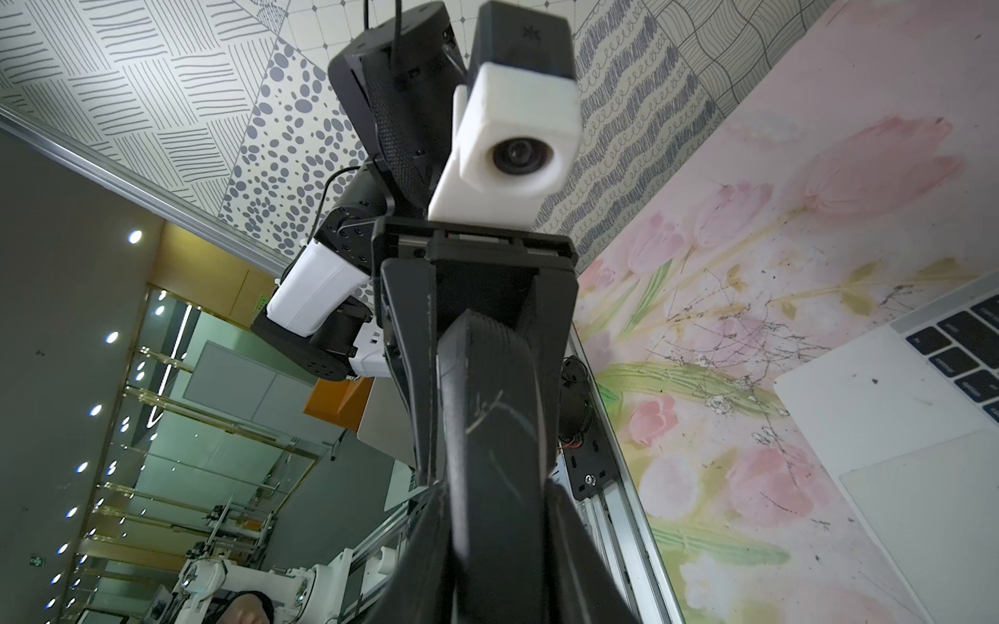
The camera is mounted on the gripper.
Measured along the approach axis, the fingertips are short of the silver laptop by 5.6 inches.
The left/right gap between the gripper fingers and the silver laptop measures 11.6 inches to the right.
